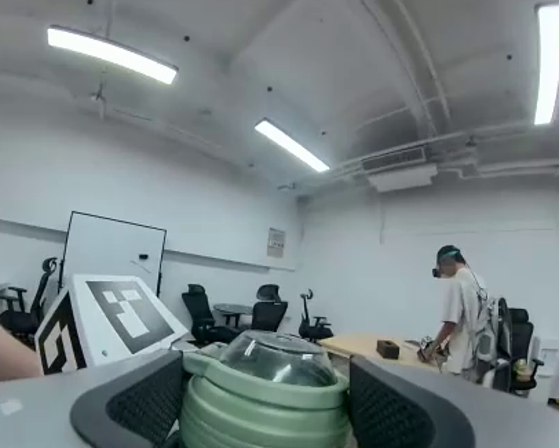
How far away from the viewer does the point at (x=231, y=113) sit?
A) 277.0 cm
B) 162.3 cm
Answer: A) 277.0 cm
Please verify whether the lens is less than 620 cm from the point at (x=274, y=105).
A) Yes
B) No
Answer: A) Yes
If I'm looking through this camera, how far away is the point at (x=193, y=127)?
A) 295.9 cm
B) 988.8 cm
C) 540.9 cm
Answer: A) 295.9 cm
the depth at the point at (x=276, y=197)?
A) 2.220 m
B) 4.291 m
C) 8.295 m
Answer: B) 4.291 m
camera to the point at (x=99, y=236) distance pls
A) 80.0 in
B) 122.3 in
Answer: A) 80.0 in
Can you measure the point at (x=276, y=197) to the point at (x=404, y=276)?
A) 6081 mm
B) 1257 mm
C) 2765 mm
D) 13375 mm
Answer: C) 2765 mm
